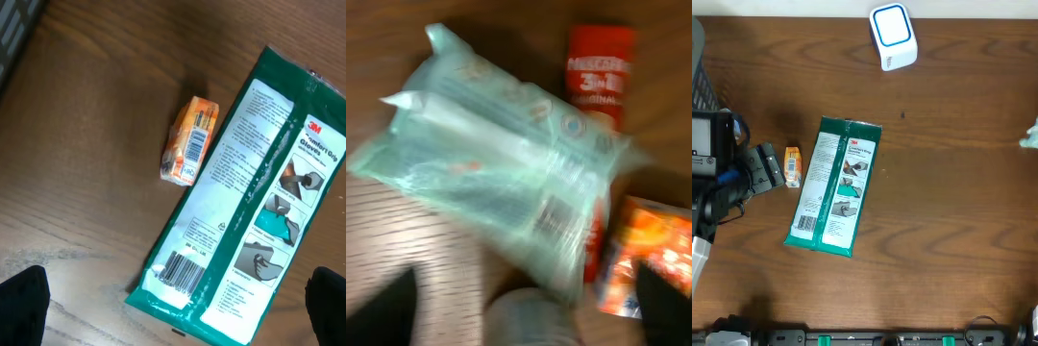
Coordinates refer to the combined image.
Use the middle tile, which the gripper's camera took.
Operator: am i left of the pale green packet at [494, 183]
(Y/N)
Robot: N
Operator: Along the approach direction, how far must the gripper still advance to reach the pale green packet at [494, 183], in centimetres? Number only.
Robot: 6.7
